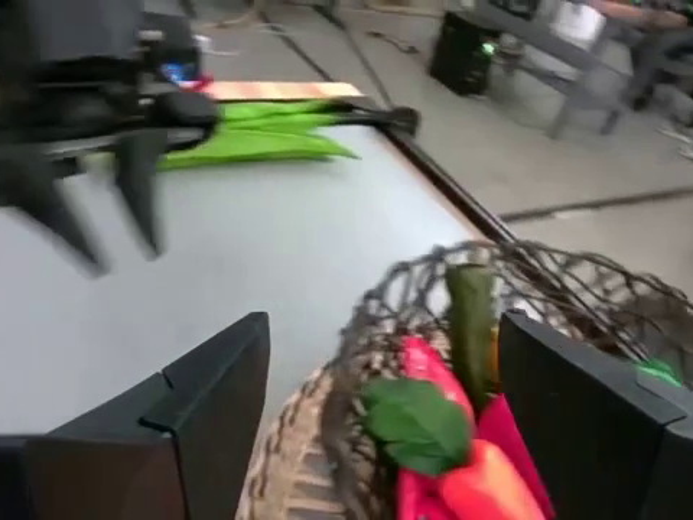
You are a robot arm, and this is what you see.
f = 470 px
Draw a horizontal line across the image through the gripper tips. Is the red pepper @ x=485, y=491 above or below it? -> below
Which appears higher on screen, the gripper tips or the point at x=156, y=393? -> the gripper tips
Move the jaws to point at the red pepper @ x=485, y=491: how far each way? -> right 0.055 m, down 0.131 m
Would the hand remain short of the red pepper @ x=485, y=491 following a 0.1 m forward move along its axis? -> no
